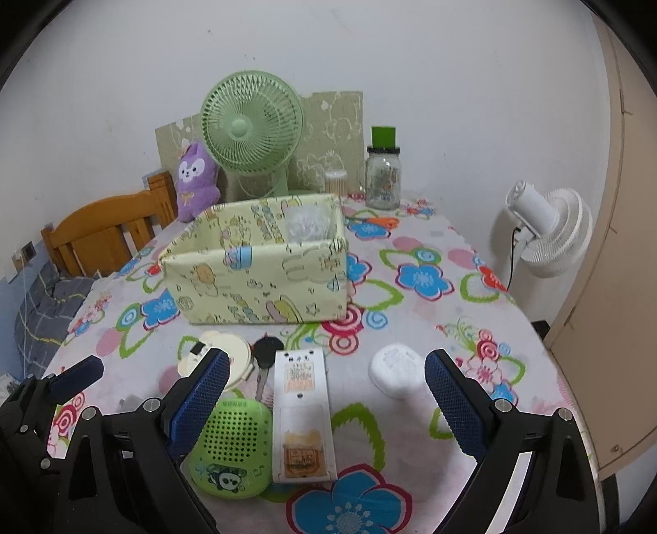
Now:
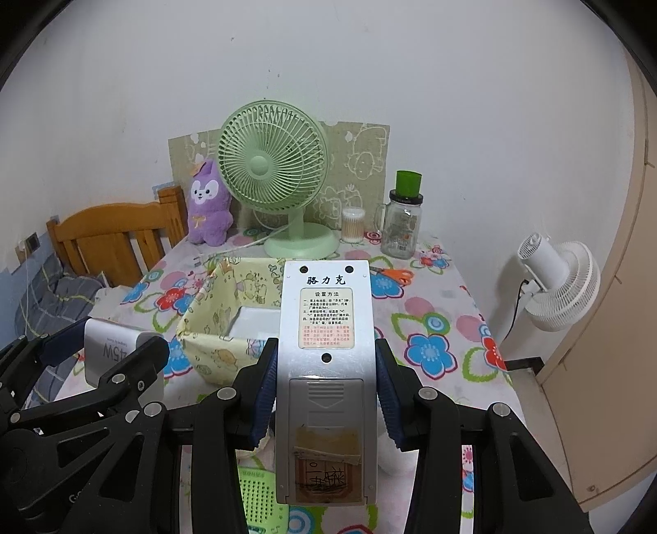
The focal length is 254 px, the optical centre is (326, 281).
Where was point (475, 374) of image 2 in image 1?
[474, 296]
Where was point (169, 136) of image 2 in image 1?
[155, 126]
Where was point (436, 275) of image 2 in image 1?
[423, 220]
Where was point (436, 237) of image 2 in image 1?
[421, 193]
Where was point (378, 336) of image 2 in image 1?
[366, 268]
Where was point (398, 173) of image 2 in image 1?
[374, 128]
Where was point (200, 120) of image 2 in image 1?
[184, 108]
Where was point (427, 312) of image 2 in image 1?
[416, 247]
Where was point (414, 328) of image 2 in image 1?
[403, 260]
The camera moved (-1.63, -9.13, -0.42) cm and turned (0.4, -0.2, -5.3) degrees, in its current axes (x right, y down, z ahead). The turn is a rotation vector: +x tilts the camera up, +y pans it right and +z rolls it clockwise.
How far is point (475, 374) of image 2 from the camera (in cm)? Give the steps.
In image 1: (474, 296)
Lens distortion: too large to triangulate
Estimated depth ≈ 29.4 cm
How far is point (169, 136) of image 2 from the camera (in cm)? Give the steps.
In image 1: (155, 126)
Lens distortion: too large to triangulate
Estimated depth ≈ 52.1 cm
